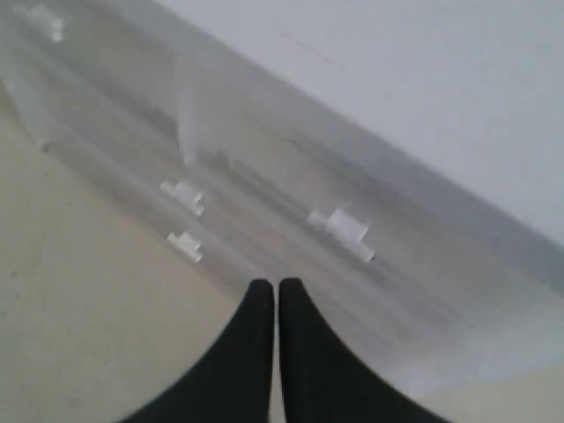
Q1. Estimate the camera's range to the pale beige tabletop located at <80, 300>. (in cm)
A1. 32.7 centimetres

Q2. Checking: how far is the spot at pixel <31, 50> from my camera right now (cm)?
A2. 26.1 centimetres

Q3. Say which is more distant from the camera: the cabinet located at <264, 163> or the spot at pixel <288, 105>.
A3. the cabinet located at <264, 163>

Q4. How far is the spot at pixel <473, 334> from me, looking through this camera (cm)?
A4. 20.2 centimetres

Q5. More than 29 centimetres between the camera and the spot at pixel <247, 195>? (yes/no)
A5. no

